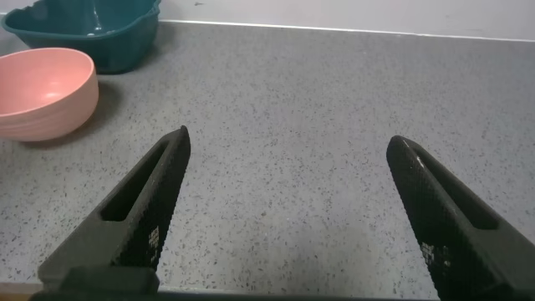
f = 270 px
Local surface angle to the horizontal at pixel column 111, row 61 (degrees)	66
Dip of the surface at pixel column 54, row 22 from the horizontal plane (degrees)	72
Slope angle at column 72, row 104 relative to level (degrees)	76
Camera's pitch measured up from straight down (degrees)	44
